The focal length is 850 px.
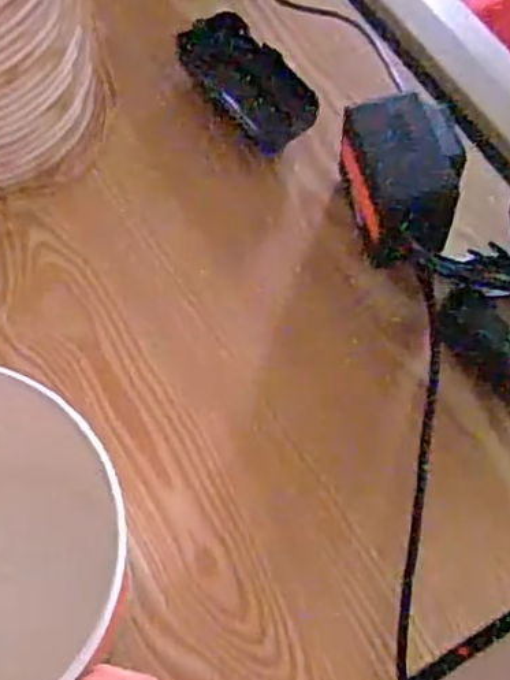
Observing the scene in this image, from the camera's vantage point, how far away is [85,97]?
567mm

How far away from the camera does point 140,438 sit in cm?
49.1

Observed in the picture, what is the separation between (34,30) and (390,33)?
0.27m

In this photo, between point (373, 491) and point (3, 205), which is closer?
point (373, 491)

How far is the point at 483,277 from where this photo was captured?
50.0 cm

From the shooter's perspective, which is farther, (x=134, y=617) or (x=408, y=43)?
(x=408, y=43)

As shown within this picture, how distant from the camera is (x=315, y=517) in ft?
1.54

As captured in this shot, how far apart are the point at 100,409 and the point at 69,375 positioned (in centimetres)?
3.0

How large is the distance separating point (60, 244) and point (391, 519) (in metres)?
0.27

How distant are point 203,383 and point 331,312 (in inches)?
3.50

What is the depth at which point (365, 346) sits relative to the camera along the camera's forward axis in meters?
0.50

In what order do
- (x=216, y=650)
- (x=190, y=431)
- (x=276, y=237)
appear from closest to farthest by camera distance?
(x=216, y=650) → (x=190, y=431) → (x=276, y=237)

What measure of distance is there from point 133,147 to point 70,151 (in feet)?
0.14

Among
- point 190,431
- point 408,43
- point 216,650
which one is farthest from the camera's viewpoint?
point 408,43

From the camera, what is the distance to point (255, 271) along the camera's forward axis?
53.9 centimetres

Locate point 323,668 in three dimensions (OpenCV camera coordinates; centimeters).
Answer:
(3.6, 17.2, 43.7)

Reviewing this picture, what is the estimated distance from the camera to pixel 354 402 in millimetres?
491

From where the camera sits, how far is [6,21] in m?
0.47

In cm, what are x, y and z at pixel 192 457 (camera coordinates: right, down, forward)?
(-3.7, 6.8, 48.9)

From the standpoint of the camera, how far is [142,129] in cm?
58.1

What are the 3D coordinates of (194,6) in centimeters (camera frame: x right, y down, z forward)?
(-4.4, -24.1, 62.8)

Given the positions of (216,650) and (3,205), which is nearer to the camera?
(216,650)

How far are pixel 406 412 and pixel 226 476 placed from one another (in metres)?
0.11
